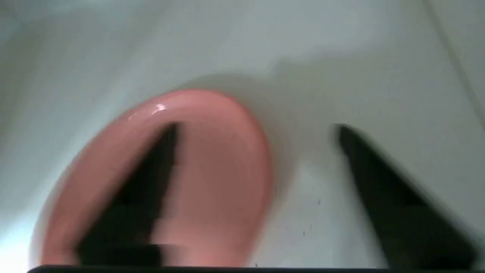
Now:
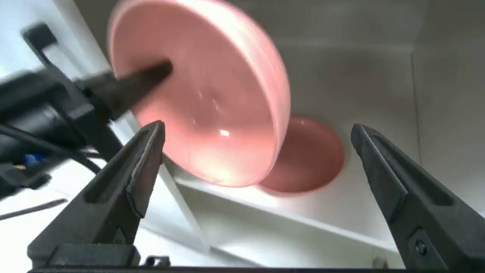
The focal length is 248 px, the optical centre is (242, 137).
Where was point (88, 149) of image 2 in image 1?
out of view
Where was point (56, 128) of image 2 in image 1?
out of view
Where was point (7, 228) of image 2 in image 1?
out of view
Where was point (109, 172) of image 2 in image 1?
on the gripper
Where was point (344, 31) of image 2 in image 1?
out of view
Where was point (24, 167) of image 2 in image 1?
out of view
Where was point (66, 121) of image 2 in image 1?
out of view
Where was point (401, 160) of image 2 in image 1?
on the gripper
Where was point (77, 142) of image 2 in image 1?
out of view
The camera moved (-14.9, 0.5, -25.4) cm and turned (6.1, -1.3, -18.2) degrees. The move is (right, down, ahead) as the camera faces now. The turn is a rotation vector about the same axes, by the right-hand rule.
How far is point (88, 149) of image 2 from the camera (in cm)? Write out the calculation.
In image 1: out of view, so can't triangulate
Depth ≈ 19.3 cm
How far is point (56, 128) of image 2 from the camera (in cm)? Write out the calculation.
In image 1: out of view, so can't triangulate
Depth ≈ 16.9 cm
